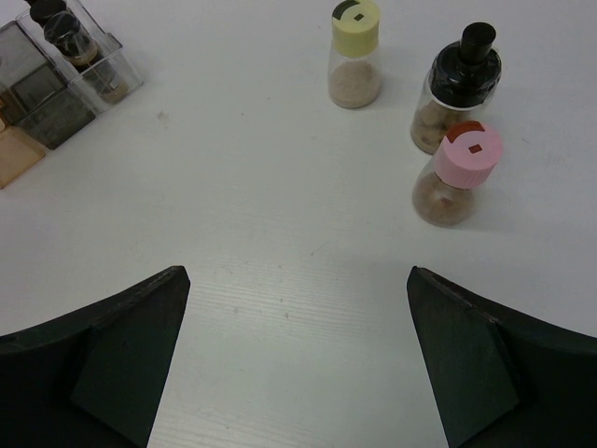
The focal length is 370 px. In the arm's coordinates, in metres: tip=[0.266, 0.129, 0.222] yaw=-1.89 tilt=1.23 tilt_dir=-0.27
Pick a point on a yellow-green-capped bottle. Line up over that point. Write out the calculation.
Yellow-green-capped bottle: at (354, 56)
Where the gripper would land: (327, 326)
Gap right in the image ≈ 0.040 m
Gap up in the image ≈ 0.256 m
Image right, in the arm's axes = (cos(yaw), sin(yaw)) = (cos(-1.89), sin(-1.89)) = (-0.314, -0.949)
Image up, in the arm's axes = (-sin(yaw), cos(yaw)) = (0.949, -0.314)
Move = gap right × image right + gap up × image up = 0.040 × (-0.314, -0.949) + 0.256 × (0.949, -0.314) = (0.230, -0.118) m
Goal = tip + move = (0.266, 0.129) + (0.230, -0.118) = (0.496, 0.011) m
Length of the move = √(0.230² + (-0.118)²) = 0.259 m
Lined up before moving (within 0.02 m)? 0.259 ≥ 0.02, so no
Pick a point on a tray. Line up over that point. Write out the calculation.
Tray: at (56, 104)
Where the gripper would land: (327, 326)
Gap right in the image ≈ -0.312 m
Gap up in the image ≈ 0.254 m
Image right, in the arm's axes = (cos(yaw), sin(yaw)) = (cos(-1.89), sin(-1.89)) = (-0.314, -0.949)
Image up, in the arm's axes = (-sin(yaw), cos(yaw)) = (0.949, -0.314)
Move = gap right × image right + gap up × image up = -0.312 × (-0.314, -0.949) + 0.254 × (0.949, -0.314) = (0.339, 0.216) m
Goal = tip + move = (0.266, 0.129) + (0.339, 0.216) = (0.605, 0.345) m
Length of the move = √(0.339² + 0.216²) = 0.402 m
Lined up before moving (within 0.02 m)? 0.402 ≥ 0.02, so no
